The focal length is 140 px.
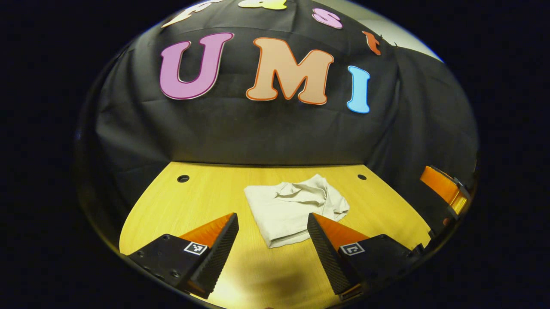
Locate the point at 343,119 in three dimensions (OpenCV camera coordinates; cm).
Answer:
(26.5, -16.8, 47.1)

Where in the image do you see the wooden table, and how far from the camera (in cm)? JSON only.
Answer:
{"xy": [206, 195], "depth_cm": 39.7}

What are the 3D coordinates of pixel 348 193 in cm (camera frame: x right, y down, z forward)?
(27.6, 15.6, 45.0)

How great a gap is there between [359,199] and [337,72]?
21.49 inches

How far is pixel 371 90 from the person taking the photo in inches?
16.76

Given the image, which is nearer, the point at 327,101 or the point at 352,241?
the point at 352,241

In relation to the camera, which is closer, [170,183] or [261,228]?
[261,228]

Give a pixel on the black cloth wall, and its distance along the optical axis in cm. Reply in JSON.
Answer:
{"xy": [279, 137], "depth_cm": 50.2}

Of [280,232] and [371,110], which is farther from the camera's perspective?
[371,110]

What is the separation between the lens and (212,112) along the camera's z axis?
16.25 inches

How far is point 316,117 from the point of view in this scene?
1.527ft

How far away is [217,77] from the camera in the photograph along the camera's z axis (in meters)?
0.349

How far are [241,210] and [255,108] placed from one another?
371 millimetres

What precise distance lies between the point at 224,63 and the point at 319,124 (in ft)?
1.381

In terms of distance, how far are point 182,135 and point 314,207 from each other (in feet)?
1.780

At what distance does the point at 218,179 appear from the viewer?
483 mm

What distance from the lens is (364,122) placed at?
48.7 centimetres

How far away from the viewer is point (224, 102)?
406 millimetres

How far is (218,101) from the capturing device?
0.399m
